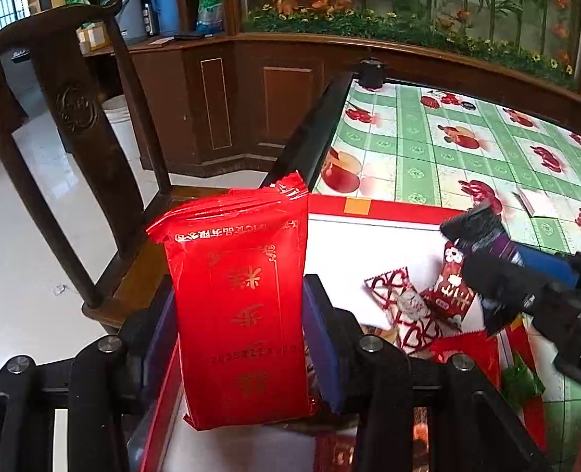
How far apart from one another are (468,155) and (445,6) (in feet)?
3.542

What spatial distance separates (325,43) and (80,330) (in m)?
1.506

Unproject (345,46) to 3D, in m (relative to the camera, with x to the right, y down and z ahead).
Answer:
(0.257, -0.774, 1.162)

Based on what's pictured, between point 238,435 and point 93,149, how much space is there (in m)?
0.527

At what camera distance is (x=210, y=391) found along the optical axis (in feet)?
0.355

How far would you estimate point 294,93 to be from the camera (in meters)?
1.370

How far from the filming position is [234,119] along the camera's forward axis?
1517mm

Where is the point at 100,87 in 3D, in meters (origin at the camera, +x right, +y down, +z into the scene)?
(-1.143, -0.894, 1.551)

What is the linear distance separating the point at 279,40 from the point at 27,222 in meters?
1.645

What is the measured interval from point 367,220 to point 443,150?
0.248 m

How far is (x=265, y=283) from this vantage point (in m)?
0.109

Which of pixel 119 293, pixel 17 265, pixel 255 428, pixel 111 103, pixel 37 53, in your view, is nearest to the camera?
pixel 255 428

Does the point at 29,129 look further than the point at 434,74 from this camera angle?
Yes

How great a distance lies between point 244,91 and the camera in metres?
1.420

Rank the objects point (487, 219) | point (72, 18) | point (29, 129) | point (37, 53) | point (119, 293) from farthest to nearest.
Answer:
1. point (29, 129)
2. point (119, 293)
3. point (72, 18)
4. point (37, 53)
5. point (487, 219)

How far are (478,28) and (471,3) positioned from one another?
0.116 meters

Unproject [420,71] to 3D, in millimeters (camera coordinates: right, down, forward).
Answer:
(578, -662, 1148)

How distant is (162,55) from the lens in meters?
1.189

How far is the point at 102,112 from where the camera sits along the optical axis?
496 millimetres

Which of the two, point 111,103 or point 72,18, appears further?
point 111,103

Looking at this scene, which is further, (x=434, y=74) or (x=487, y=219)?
(x=434, y=74)

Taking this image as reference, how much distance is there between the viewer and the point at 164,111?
4.604 feet

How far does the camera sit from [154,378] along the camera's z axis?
0.074 meters
